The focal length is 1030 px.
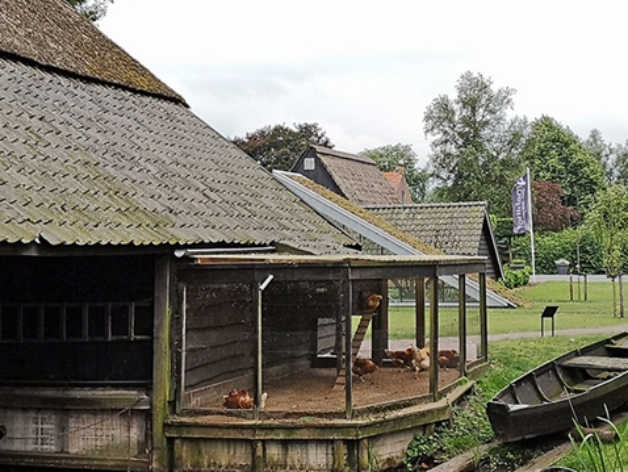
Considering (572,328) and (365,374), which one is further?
(572,328)

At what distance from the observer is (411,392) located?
49.3ft

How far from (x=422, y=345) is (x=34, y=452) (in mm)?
7204

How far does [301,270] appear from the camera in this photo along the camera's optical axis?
1317cm

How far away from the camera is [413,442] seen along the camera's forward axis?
1374cm

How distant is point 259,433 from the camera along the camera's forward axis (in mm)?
13014

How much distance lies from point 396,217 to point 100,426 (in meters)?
20.5

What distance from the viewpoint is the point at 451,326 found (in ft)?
79.9

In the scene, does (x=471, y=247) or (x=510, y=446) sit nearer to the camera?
(x=510, y=446)

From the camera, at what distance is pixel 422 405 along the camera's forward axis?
1395cm

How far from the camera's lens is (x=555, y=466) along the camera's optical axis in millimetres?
12952

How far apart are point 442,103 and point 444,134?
169 centimetres

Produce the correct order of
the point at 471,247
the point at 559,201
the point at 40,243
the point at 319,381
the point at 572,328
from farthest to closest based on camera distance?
1. the point at 559,201
2. the point at 471,247
3. the point at 572,328
4. the point at 319,381
5. the point at 40,243

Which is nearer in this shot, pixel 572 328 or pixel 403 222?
pixel 572 328

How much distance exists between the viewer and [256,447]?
13.0 m

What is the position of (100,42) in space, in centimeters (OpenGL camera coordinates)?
(-380, 346, -1846)

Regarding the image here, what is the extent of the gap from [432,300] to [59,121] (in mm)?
5748

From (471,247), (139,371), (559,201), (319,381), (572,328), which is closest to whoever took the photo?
(139,371)

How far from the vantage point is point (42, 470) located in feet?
45.5

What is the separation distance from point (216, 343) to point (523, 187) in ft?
86.4

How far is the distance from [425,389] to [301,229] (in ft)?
12.5

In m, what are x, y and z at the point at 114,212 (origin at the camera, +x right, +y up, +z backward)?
(-2.42, 0.30, -12.74)

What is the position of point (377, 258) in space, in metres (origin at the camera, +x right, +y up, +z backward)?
(0.86, -0.29, -13.72)
